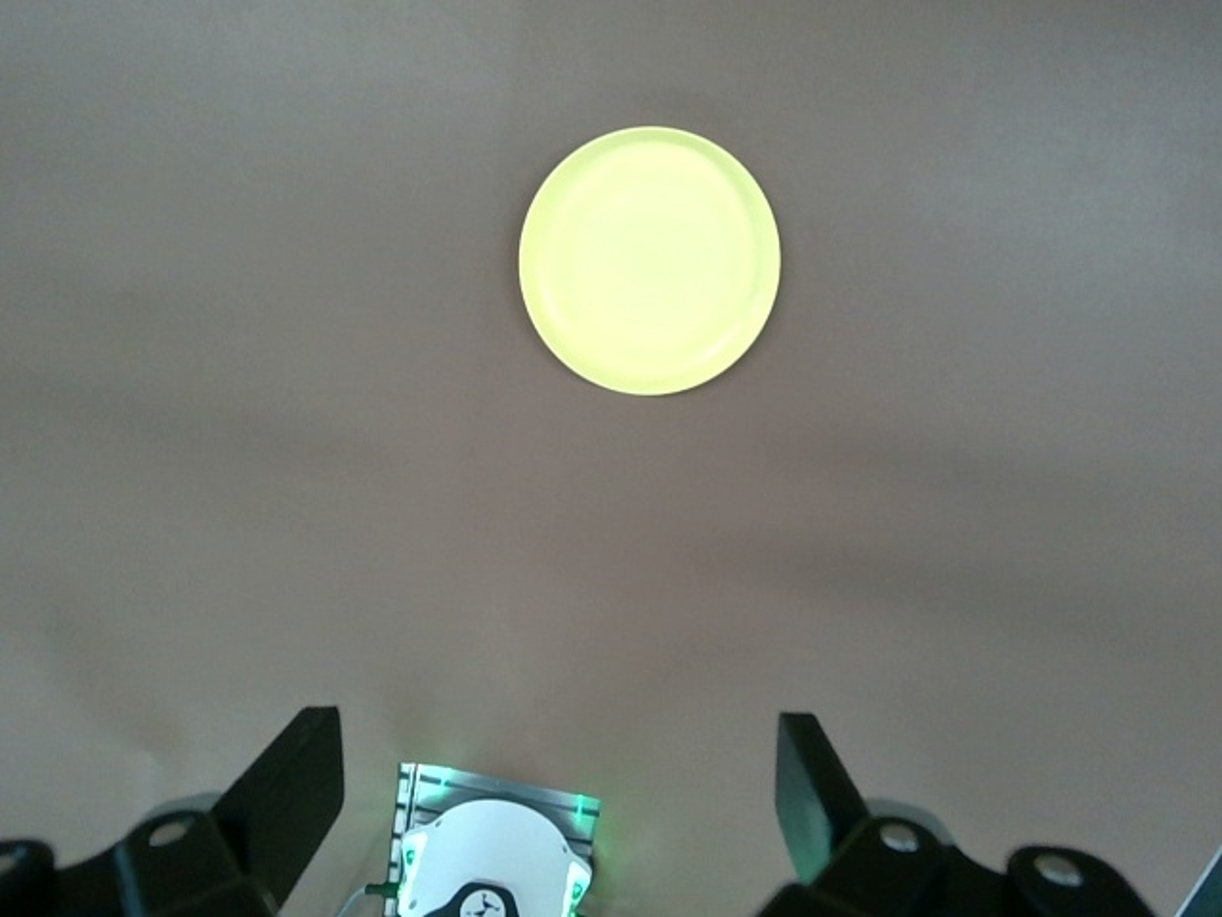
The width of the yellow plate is 18.8 centimeters.
